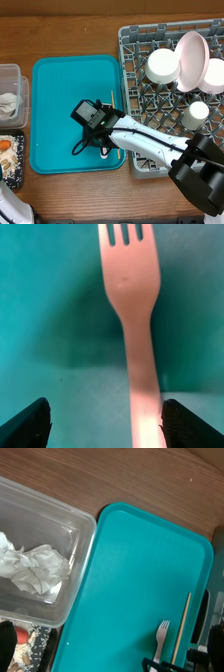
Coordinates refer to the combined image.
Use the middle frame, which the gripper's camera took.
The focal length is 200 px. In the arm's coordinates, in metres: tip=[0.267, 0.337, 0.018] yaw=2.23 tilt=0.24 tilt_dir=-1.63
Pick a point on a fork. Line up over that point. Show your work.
Fork: at (136, 317)
Where the gripper would land: (112, 386)
Offset right in the image ≈ 0.012 m
Offset up in the image ≈ 0.041 m
Image right, in the arm's axes = (cos(yaw), sin(yaw)) = (cos(2.23), sin(2.23)) = (-0.612, 0.790)
Image up, in the arm's axes = (-sin(yaw), cos(yaw)) = (-0.790, -0.612)
Move = offset right × image right + offset up × image up = 0.012 × (-0.612, 0.790) + 0.041 × (-0.790, -0.612) = (-0.040, -0.016) m
New position = tip + move = (0.267, 0.337) + (-0.040, -0.016) = (0.227, 0.321) m
Distance to move = √((-0.040)² + (-0.016)²) = 0.043 m
Lined up already (within 0.02 m)? 0.043 ≥ 0.02, so no
